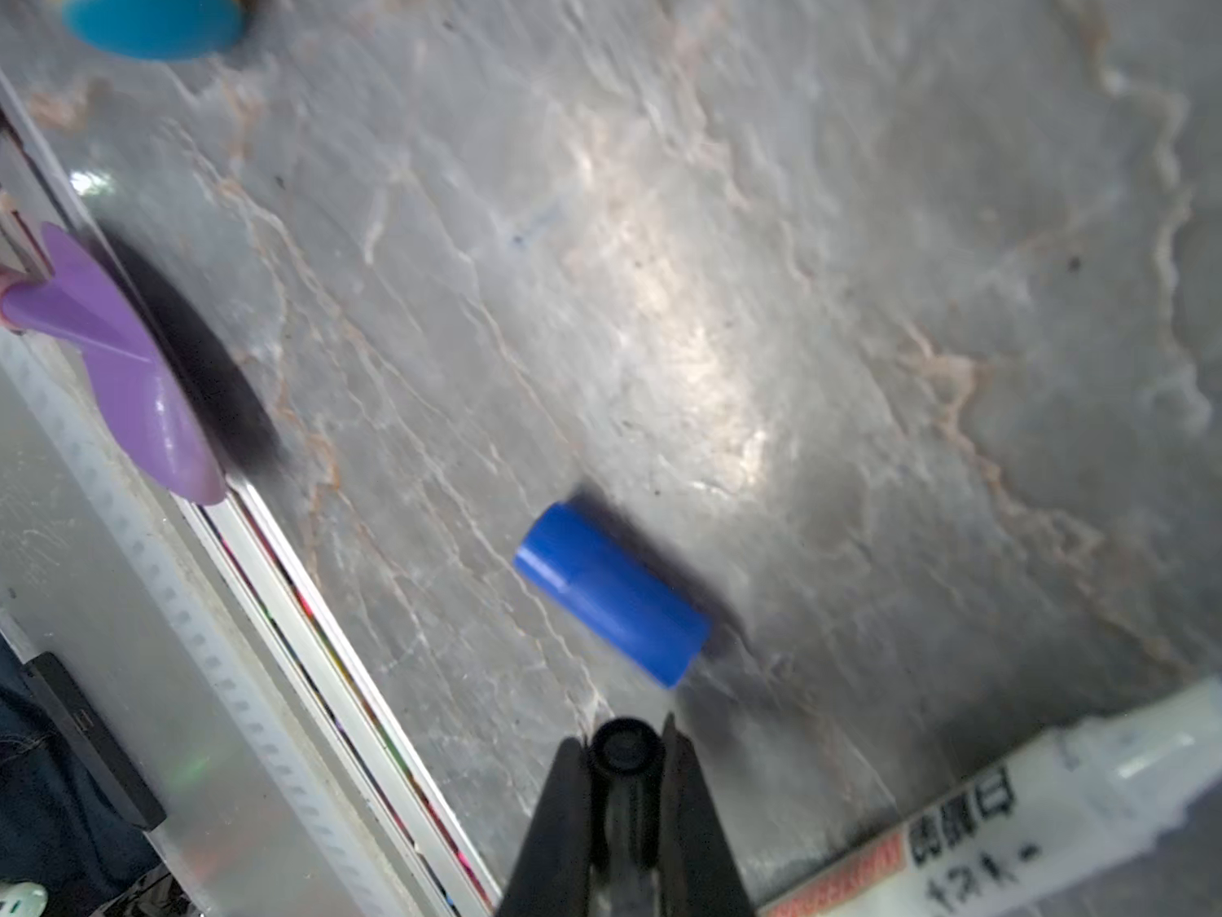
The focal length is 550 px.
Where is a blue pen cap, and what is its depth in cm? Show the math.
Pixel: (569, 558)
Edge pixels: (531, 529), (694, 657)
Span in pixels = √((694 − 531)² + (657 − 529)²) = 207 px
Actual span ≈ 3.5 cm
Distance = focal length × actual span ÷ span in pixels = 550 × 3.5 ÷ 207 = 9.3 cm
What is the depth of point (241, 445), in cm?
15.7
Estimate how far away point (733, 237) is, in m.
0.072
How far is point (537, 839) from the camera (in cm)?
6.8
